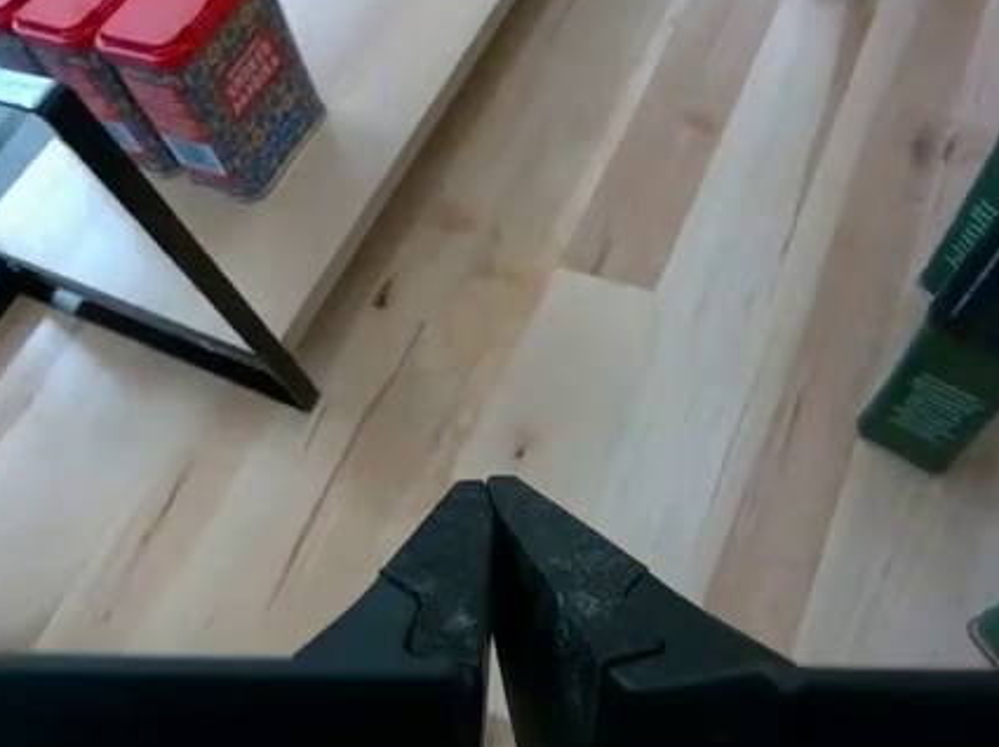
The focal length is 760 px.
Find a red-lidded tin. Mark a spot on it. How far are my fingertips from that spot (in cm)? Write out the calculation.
Where the fingertips would meet: pixel (477, 515), depth ~ 11.0 cm
Red-lidded tin: pixel (196, 38), depth ~ 28.1 cm
Forward = object depth - fingertip depth = 28.1 - 11.0 = 17.1 cm
Right of the fingertips ~ -8.8 cm
Down from the fingertips ~ -14.7 cm
Distance = sqrt(forward**2 + right**2 + down**2) = sqrt(17.1**2 + (-8.8)**2 + (-14.7)**2) = 24.2 cm
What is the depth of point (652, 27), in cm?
39.8
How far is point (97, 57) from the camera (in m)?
0.30
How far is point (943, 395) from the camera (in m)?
0.23
